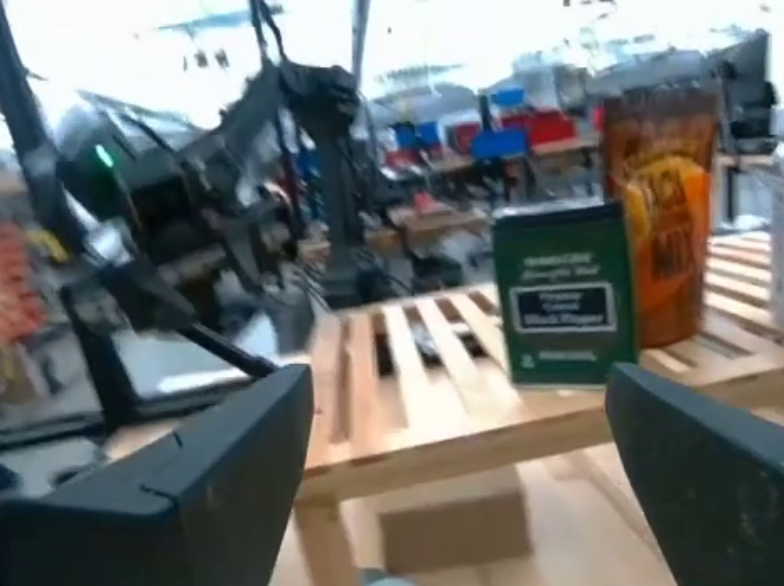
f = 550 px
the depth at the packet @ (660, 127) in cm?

25.8 centimeters

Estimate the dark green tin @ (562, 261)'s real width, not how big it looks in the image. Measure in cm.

5.6 centimeters

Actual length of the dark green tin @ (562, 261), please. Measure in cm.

8.3 centimeters

